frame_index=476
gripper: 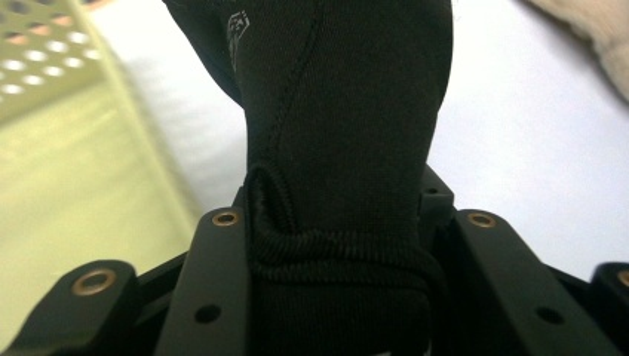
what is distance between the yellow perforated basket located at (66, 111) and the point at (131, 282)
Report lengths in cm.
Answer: 25.1 cm.
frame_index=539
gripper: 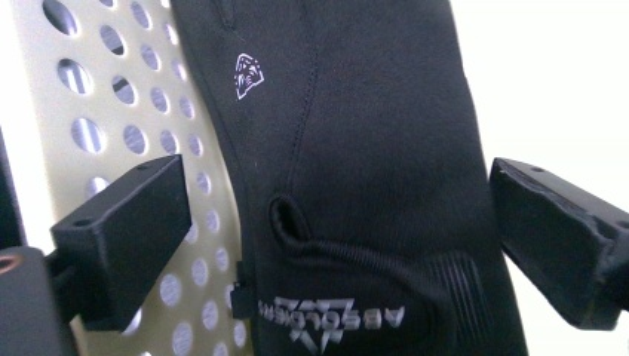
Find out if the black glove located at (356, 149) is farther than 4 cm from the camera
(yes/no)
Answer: Yes.
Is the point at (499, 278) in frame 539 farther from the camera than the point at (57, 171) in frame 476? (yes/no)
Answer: No.
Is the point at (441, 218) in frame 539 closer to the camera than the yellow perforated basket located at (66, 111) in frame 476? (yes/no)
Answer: Yes.
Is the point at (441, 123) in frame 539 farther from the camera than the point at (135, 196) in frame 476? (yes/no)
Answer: No.
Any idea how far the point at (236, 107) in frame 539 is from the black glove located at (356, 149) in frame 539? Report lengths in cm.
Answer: 4.3 cm.
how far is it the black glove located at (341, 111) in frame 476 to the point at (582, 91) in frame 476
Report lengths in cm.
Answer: 27.4 cm.
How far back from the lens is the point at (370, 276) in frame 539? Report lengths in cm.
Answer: 8.6 cm.
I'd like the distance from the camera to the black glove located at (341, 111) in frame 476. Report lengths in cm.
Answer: 7.4 cm.
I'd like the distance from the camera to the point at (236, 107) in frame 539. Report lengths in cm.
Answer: 10.6 cm.
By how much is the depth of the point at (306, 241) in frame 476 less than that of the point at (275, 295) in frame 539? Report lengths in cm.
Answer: 3.0 cm.
